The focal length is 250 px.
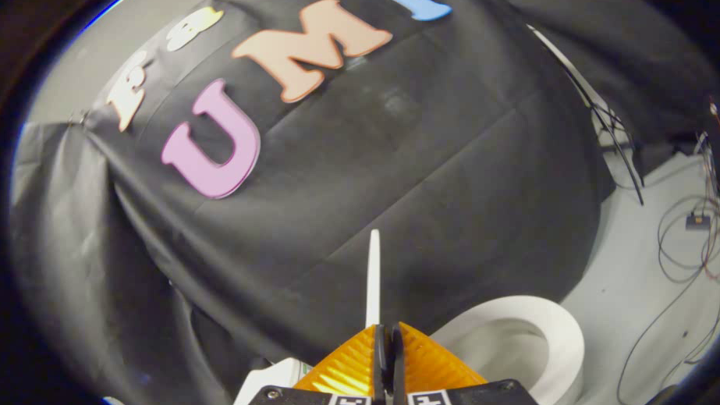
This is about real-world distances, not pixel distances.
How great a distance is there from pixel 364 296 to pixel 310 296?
5.02 inches

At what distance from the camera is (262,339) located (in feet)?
1.635

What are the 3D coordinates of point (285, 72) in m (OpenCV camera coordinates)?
(-0.195, -0.370, 0.525)

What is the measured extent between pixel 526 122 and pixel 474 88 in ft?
0.535

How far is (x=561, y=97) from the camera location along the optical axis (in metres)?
0.485

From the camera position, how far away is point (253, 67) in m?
0.529

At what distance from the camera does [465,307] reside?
52.3 centimetres

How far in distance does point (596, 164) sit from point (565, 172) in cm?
17.4

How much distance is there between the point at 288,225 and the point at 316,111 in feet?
0.975

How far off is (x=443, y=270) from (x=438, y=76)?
524 millimetres

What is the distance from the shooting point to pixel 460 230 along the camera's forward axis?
20.27 inches

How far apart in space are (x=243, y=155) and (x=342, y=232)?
31.8 centimetres

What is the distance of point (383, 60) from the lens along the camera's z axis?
513 mm

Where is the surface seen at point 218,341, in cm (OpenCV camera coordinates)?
(-34.6, 35.6, 42.4)

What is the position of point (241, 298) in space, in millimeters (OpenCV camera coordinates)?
(-309, 269, 541)

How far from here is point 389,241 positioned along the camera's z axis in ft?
1.721

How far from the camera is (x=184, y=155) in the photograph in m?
0.564

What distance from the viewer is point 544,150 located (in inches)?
19.56
